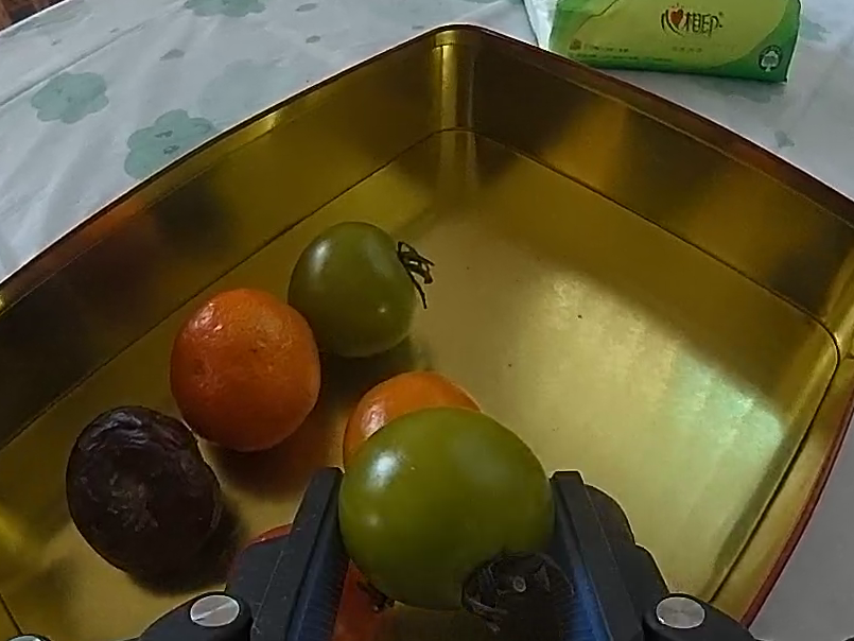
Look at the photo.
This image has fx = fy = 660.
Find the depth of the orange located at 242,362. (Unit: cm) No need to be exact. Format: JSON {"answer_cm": 15}
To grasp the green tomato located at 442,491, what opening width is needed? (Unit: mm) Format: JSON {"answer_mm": 34}
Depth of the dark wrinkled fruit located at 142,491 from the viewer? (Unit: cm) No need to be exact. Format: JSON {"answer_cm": 13}
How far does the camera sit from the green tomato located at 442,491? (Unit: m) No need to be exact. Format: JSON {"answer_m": 0.10}
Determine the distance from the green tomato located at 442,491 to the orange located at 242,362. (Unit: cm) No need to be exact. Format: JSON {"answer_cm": 7}
